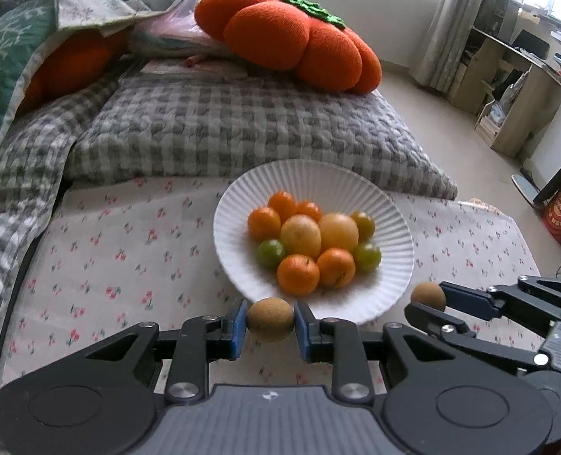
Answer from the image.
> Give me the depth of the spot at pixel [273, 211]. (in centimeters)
28.4
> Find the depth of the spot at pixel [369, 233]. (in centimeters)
30.9
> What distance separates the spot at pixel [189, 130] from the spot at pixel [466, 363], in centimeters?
37.0
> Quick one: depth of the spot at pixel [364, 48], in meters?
0.438
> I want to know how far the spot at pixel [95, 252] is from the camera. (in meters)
0.281
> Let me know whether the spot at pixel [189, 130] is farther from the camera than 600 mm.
no
